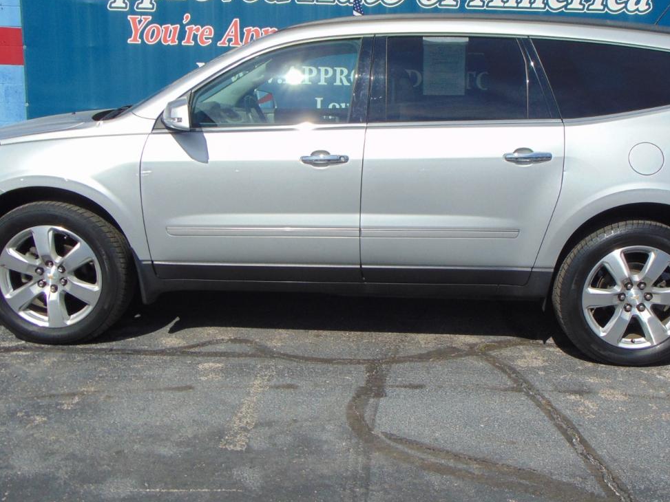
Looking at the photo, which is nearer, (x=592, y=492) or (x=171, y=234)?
(x=592, y=492)

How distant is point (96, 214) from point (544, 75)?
2590mm

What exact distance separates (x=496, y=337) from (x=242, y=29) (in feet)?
17.7

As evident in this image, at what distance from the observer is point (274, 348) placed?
15.1 feet

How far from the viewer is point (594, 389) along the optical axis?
4.06 meters

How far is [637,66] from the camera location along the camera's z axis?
4.23 m

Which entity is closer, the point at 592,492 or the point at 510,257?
the point at 592,492

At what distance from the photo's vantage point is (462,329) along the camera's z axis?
4954 millimetres

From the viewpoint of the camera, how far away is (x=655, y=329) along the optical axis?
14.0 ft

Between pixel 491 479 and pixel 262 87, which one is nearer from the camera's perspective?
pixel 491 479

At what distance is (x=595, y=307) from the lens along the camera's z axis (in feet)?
14.0

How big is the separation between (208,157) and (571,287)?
2.08m

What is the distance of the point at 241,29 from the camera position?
8.79 metres

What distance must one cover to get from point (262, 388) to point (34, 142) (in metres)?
1.88

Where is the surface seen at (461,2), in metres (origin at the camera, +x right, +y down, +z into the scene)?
(1.39, -2.73, 8.51)

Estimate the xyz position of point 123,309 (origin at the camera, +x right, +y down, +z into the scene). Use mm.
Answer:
(-1206, 335, 4588)

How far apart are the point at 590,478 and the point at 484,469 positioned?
1.40ft

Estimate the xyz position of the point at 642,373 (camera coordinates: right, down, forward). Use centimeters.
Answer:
(170, 68, 431)

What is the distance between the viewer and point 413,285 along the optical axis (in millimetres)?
4356

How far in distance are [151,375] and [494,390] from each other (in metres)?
1.79

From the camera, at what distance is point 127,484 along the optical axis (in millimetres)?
3165
